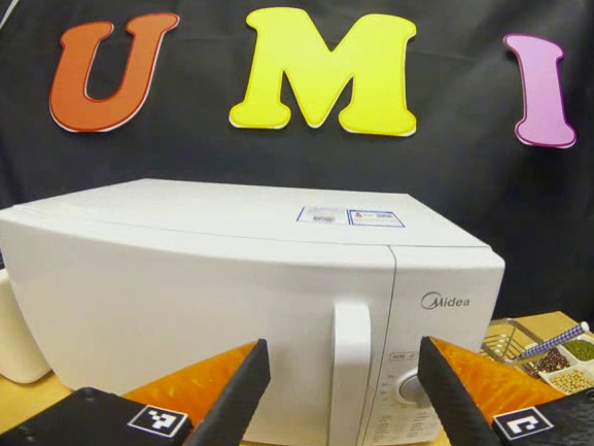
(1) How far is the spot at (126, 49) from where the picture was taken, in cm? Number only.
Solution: 54.9
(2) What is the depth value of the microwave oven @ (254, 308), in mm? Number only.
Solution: 197
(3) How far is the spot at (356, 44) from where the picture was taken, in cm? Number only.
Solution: 54.0
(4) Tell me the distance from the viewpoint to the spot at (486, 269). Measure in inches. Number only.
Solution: 7.0
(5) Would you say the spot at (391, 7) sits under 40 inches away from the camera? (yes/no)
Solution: yes
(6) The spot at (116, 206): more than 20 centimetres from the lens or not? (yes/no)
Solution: yes
